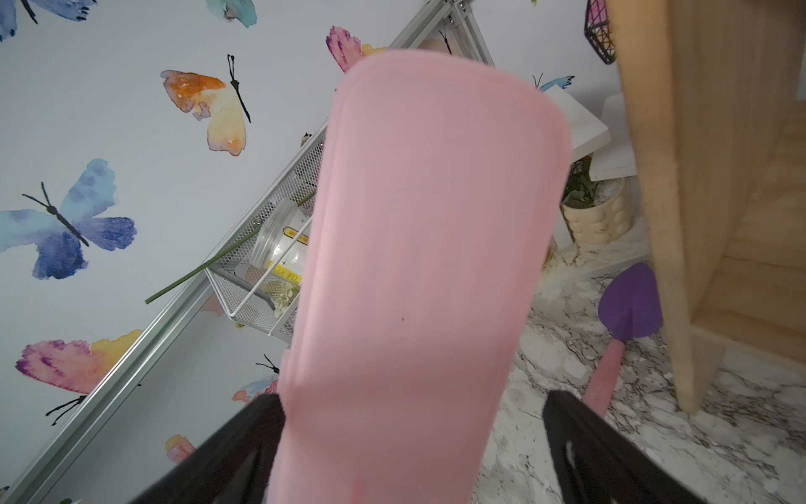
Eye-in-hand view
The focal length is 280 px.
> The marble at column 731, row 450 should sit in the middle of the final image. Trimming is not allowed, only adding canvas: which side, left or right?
Right
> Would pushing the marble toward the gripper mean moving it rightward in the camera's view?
No
